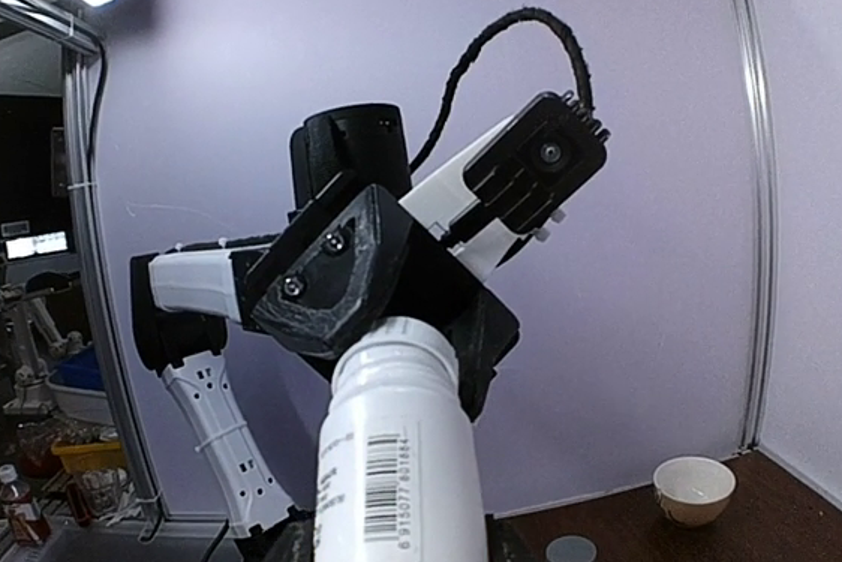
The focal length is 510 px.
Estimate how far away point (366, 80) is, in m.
0.617
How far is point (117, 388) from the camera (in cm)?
65.1
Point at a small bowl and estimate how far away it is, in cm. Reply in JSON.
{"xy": [692, 486], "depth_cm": 57.7}
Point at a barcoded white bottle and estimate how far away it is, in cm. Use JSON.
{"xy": [400, 520], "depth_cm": 7.4}
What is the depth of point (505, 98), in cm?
62.8
